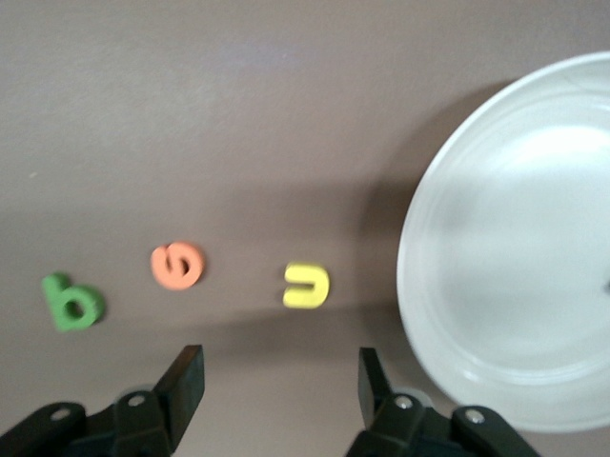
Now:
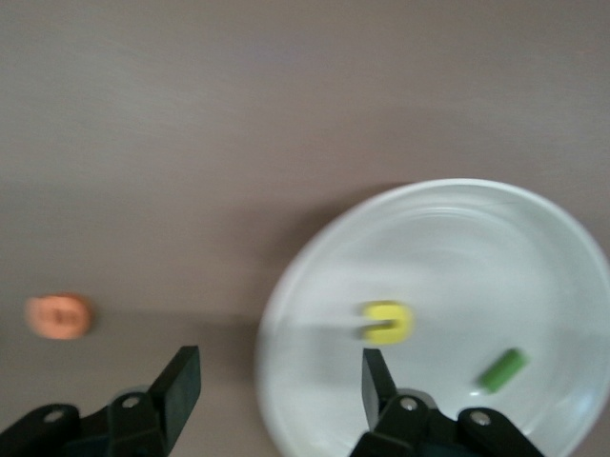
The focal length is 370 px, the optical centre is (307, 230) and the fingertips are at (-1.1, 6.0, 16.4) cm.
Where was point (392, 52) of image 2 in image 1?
out of view
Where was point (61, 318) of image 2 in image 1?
[170, 265]
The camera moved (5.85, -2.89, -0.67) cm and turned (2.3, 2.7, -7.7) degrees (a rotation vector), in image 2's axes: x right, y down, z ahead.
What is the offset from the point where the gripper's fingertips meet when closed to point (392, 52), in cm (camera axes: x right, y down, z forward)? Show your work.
In image 1: out of view, so can't triangulate
Depth: about 19.2 cm
Right of the camera = (x - centre x) * depth / focal length = (392 - 307) * 19.2 / 370 = 4.4 cm
Down from the camera = (y - centre y) * depth / focal length = (52 - 230) * 19.2 / 370 = -9.2 cm
Offset = (right, down, depth) - fingertips = (4.4, -9.2, 19.2) - (-1.1, 6.0, 16.4) = (5.5, -15.2, 2.8) cm
Would the fingertips close on that exact spot? no
